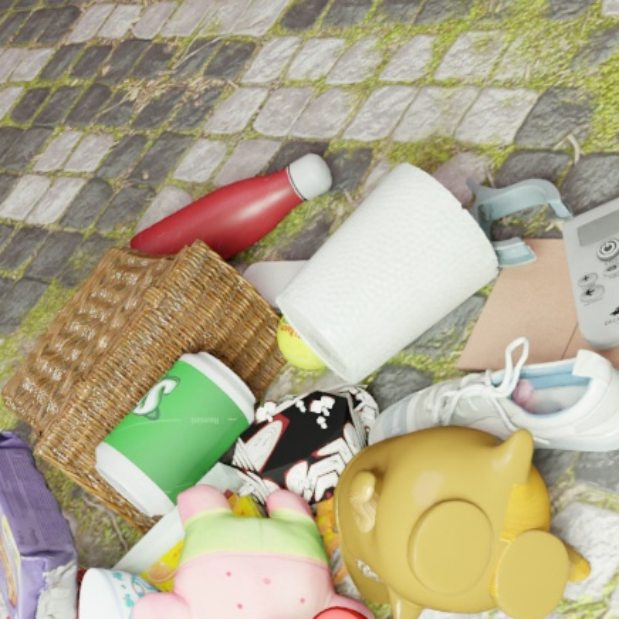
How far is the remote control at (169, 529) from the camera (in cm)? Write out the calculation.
Edges: (144, 579), (248, 478)
Real span parallel to the image plane ≈ 13.2 cm
Span in pixels = sqrt((248 - 144)^2 + (579 - 478)^2) = 145 px
Focal length ≈ 1300 px
Depth = focal length * real span / span in pixels = 1300 * 13.2 / 145 = 118.3 cm
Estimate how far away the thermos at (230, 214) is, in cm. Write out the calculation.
Edges: (145, 254), (322, 158)
Real span parallel to the image plane ≈ 21.9 cm
Span in pixels = sqrt((322 - 145)^2 + (254 - 158)^2) = 201 px
Depth = focal length * real span / span in pixels = 1300 * 21.9 / 201 = 141.6 cm
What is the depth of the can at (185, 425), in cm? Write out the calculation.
Edges: (233, 371), (118, 493)
Real span parallel to the image plane ≈ 15.1 cm
Span in pixels = sqrt((233 - 118)^2 + (493 - 371)^2) = 168 px
Depth = focal length * real span / span in pixels = 1300 * 15.1 / 168 = 116.8 cm
